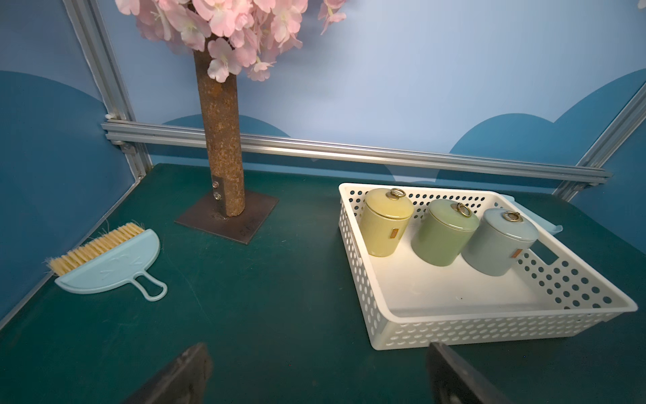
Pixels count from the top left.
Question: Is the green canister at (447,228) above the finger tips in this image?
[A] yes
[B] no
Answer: A

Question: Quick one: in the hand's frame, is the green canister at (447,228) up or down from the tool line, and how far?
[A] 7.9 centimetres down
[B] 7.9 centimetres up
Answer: A

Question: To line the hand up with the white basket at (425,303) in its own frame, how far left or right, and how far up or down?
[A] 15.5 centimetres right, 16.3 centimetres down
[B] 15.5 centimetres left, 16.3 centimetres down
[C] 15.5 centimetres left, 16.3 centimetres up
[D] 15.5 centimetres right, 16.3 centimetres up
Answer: A

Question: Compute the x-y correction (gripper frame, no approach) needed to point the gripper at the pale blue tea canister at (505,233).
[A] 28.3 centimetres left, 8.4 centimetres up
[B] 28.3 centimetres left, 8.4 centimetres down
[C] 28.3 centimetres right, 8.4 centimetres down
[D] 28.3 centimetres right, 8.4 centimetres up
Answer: C

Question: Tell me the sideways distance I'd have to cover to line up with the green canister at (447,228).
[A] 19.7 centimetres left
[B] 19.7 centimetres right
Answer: B

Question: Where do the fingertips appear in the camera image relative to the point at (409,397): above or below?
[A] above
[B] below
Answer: A

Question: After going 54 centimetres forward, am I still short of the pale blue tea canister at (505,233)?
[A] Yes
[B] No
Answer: B

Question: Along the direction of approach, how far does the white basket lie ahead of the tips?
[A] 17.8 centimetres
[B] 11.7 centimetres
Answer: A

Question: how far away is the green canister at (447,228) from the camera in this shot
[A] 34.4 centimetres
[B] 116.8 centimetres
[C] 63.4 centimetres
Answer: A

